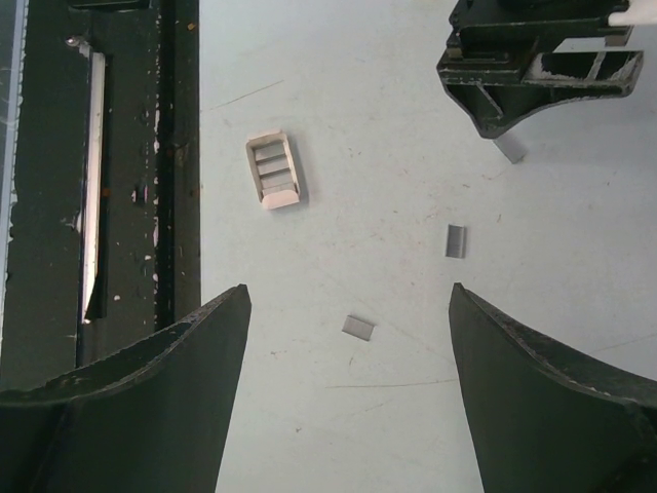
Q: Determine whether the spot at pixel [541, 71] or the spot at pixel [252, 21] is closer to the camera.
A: The spot at pixel [541, 71]
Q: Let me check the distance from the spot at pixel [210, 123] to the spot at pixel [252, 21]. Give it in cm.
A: 10.4 centimetres
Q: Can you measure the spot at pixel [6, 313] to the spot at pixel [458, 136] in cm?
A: 38.7 centimetres
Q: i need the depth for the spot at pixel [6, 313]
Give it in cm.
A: 35.4 centimetres
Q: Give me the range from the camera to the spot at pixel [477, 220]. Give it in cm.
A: 35.3 centimetres
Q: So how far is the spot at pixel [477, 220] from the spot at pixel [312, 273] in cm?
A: 14.0 centimetres
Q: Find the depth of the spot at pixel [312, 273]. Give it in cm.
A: 35.2 centimetres
